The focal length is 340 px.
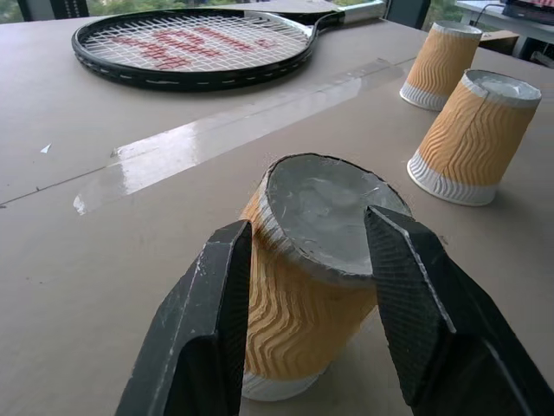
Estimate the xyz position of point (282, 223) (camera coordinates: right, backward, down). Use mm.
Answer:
(2, -114, 5)

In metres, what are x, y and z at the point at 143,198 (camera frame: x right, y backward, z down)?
(-0.092, -0.236, -0.007)

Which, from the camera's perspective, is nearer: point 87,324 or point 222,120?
point 87,324

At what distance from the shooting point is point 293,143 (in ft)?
1.022

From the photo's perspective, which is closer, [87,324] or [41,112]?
[87,324]

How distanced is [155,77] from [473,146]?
30.4cm

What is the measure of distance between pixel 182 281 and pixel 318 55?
50.3 centimetres

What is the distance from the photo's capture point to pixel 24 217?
8.28 inches

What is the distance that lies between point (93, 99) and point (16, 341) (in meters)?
0.260

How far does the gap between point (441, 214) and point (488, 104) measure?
0.083 m

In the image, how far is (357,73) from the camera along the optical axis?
0.468 metres

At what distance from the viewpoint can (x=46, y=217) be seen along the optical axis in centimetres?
21.2

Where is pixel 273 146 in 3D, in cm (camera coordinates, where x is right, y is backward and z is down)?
(-0.2, -30.4, -5.5)

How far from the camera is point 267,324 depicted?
11.2 cm

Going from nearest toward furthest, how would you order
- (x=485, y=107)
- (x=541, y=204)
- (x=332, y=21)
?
1. (x=485, y=107)
2. (x=541, y=204)
3. (x=332, y=21)

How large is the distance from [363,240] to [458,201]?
0.186 meters

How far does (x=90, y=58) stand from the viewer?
37.1 cm

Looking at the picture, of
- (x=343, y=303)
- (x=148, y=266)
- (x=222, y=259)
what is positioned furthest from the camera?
(x=148, y=266)

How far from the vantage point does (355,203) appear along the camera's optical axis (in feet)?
0.430

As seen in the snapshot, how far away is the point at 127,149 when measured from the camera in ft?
0.914

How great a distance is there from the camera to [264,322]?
11.2cm

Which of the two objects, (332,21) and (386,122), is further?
(332,21)

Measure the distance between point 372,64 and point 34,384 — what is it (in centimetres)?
52.3
